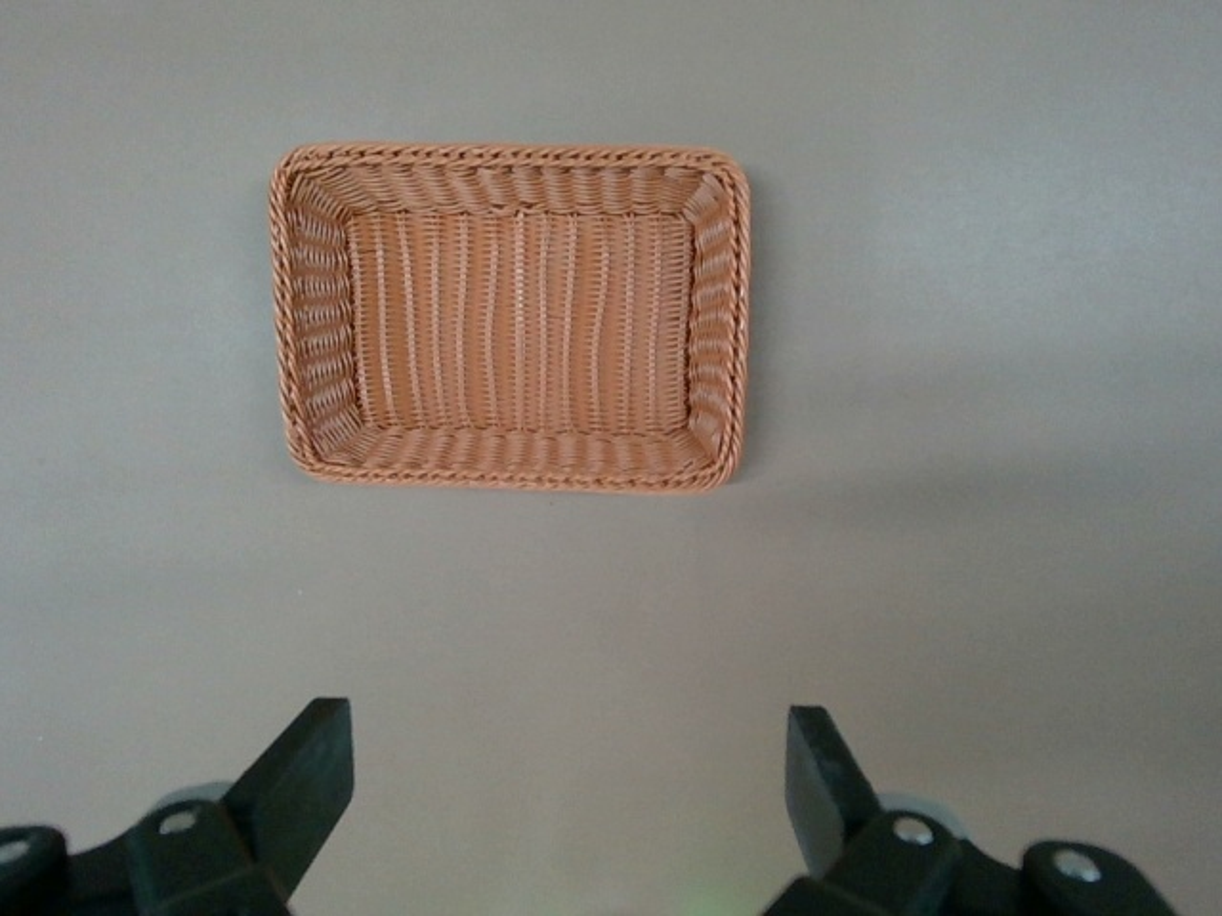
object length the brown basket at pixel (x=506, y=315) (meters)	0.34
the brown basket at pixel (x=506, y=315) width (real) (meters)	0.24
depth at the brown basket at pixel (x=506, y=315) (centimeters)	59
